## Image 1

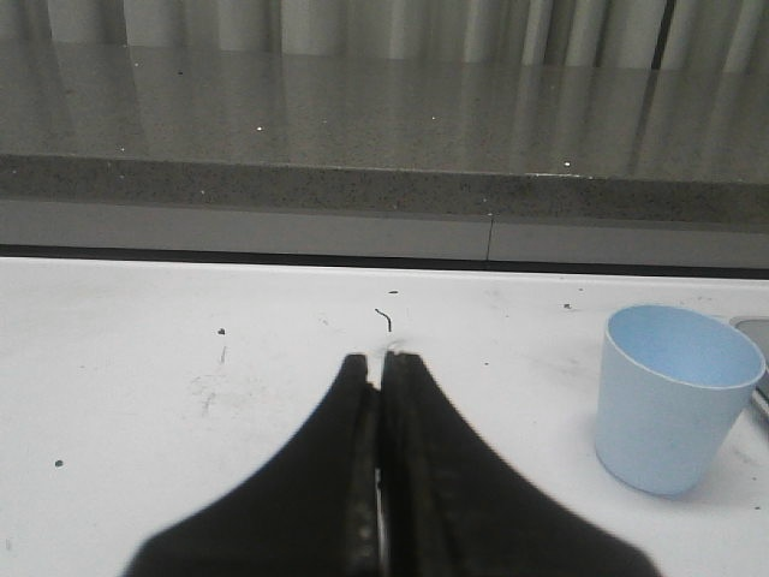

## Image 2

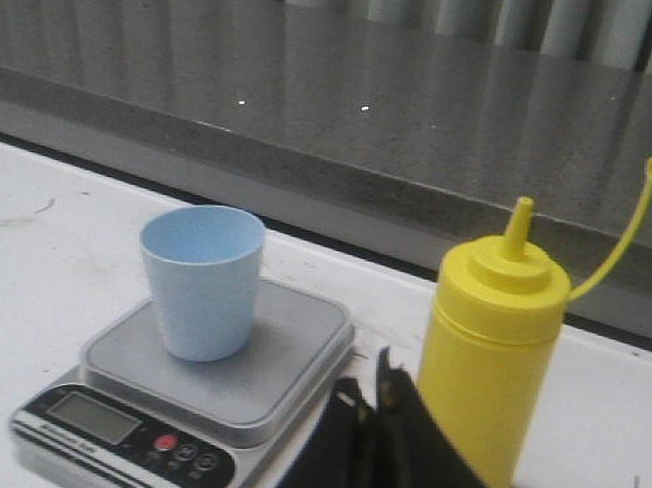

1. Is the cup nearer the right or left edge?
left
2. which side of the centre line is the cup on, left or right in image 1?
right
